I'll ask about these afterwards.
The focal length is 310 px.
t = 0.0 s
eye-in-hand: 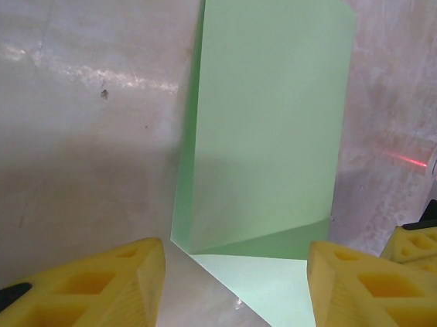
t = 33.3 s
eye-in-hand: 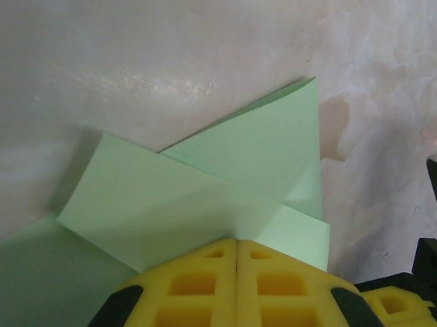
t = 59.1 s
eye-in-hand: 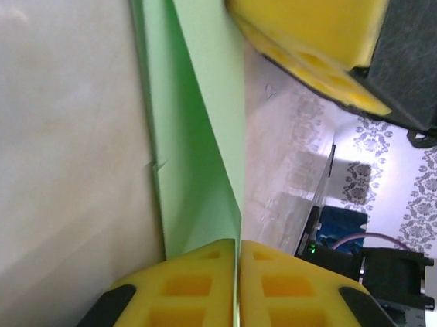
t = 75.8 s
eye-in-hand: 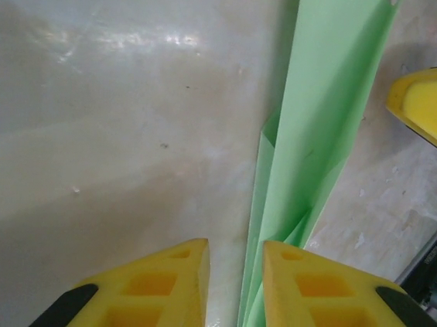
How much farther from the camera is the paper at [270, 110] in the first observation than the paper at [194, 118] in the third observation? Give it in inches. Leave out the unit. 1.7
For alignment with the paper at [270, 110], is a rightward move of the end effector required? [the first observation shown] yes
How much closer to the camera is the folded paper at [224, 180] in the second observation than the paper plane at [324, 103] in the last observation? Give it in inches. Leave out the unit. 1.9
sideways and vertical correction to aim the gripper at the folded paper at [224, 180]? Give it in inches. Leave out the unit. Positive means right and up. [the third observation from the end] (-0.1, 1.0)
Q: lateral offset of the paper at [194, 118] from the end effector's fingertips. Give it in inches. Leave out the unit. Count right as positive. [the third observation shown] -0.4
